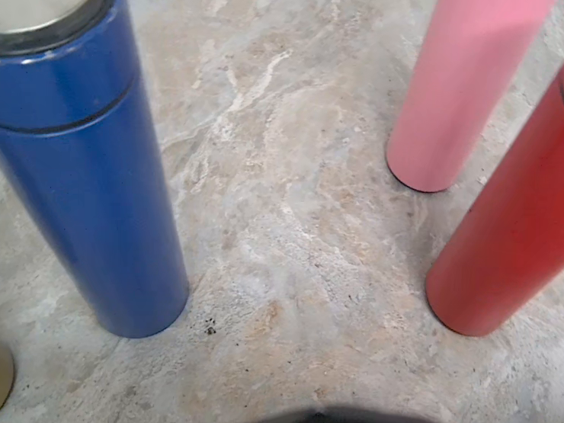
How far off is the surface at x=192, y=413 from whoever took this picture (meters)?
Approximately 0.318 m
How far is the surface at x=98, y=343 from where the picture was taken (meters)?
Approximately 0.339 m
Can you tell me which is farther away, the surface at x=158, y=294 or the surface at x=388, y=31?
The surface at x=388, y=31
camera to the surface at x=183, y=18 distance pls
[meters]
Approximately 0.496 m
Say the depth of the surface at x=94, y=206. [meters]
Approximately 0.222 m
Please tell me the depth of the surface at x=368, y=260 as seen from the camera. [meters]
Approximately 0.377 m
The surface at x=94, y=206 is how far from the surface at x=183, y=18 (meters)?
Approximately 0.320 m
